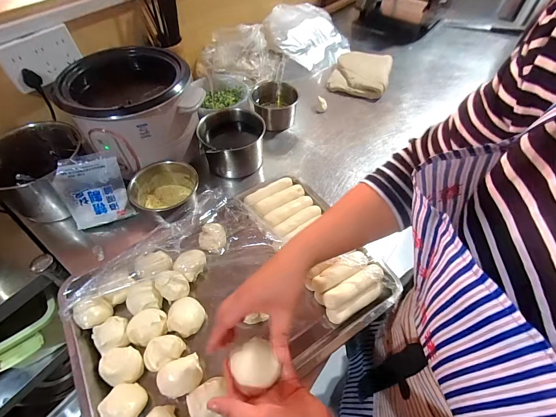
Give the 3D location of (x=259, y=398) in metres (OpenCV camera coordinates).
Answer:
(-0.021, 0.217, 0.333)

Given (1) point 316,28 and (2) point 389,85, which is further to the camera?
(1) point 316,28

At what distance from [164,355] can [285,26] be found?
108.6cm

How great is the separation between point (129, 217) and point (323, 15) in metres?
1.058

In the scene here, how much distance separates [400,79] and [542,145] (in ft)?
3.038

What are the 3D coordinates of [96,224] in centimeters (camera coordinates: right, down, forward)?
(-37.9, 3.3, 60.7)

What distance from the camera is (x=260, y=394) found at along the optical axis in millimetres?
336

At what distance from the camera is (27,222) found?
0.624 m

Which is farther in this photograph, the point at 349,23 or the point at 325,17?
the point at 349,23

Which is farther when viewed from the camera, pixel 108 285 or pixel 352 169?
pixel 352 169

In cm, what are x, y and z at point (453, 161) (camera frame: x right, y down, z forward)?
(14.8, -3.9, 24.6)

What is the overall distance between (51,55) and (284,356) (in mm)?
755

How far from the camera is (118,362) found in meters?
0.421

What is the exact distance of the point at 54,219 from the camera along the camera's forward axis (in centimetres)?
62.9

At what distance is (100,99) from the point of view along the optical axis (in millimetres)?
656

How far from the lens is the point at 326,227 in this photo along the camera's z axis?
14.38 inches

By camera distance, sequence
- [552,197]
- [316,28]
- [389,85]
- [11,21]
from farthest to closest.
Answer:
[316,28], [389,85], [11,21], [552,197]

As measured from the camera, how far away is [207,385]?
40.8cm

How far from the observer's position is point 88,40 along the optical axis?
0.700 metres

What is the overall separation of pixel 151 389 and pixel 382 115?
87.4cm

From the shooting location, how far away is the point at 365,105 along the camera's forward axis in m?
0.912

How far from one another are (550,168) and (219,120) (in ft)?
2.143

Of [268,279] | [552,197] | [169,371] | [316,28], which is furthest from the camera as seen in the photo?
[316,28]
